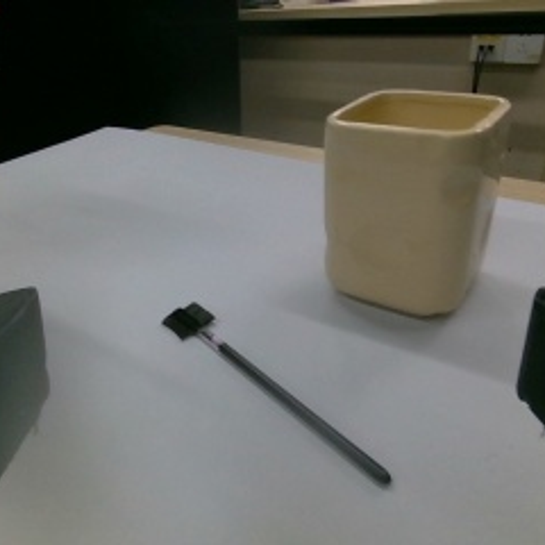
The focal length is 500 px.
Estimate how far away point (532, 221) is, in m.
0.376
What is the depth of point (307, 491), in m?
0.200
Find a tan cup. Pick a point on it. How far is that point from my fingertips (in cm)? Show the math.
Where the fingertips would meet: at (276, 300), depth: about 11.2 cm
Tan cup: at (414, 141), depth: about 23.5 cm
Forward = object depth - fingertip depth = 23.5 - 11.2 = 12.3 cm
Right of the fingertips: about 7.5 cm
Down from the fingertips: about -6.8 cm
Straight-line distance = sqrt(forward^2 + right^2 + down^2) = sqrt(12.3^2 + 7.5^2 + (-6.8)^2) = 15.9 cm
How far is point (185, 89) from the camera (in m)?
1.418
